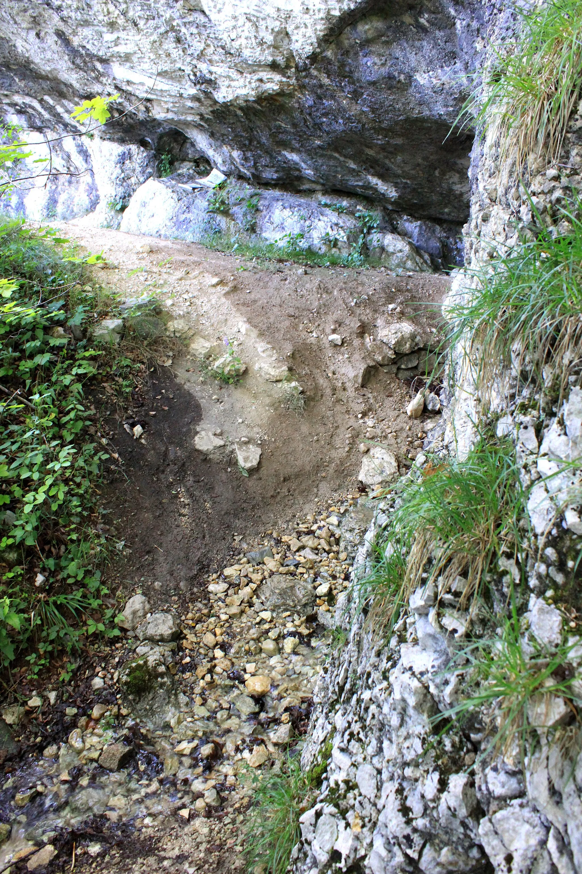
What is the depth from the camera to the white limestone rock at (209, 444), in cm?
464.5
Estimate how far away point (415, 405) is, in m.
5.289
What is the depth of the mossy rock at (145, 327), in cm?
512.1
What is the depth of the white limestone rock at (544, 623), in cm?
153.6
